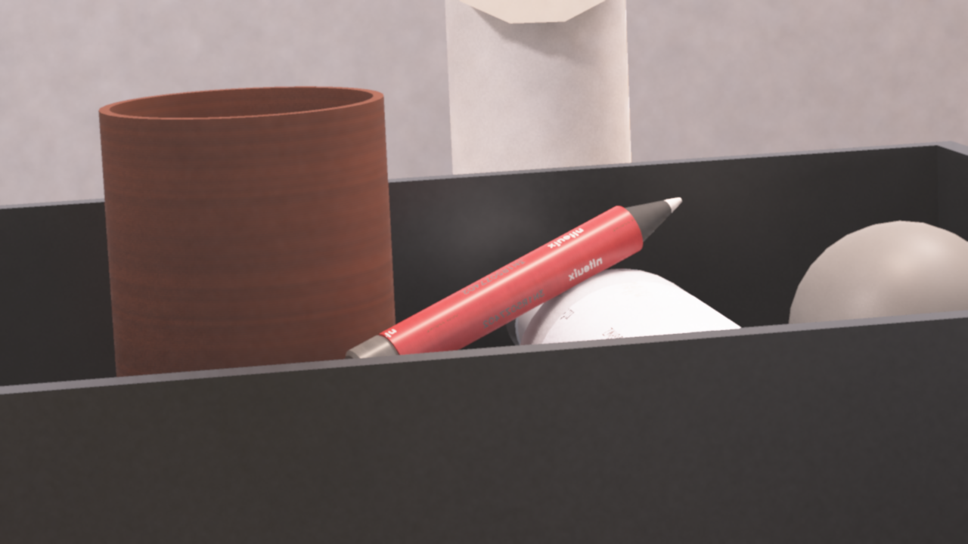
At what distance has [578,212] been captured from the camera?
90.2cm

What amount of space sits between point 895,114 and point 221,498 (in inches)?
143.11

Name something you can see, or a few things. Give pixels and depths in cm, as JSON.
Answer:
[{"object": "marker", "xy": [521, 284], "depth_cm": 75.5}]

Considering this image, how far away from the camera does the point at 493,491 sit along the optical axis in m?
0.607

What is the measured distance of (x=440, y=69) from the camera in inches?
157.06

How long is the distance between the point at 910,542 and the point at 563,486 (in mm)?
84

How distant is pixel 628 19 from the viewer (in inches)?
158.99

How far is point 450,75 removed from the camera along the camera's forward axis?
0.994 meters

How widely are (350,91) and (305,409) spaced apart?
0.223 metres

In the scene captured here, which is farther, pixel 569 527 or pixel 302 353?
pixel 302 353

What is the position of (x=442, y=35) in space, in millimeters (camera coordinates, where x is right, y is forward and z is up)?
(-62, 3982, 348)

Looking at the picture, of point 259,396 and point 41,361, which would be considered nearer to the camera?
point 259,396

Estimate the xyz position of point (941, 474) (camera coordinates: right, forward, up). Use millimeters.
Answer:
(106, 626, -47)

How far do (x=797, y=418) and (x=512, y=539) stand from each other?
71mm

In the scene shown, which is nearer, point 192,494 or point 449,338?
point 192,494

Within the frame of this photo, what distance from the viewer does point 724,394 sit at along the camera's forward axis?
2.012ft

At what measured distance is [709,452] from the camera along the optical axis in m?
0.615

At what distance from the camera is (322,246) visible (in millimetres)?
753
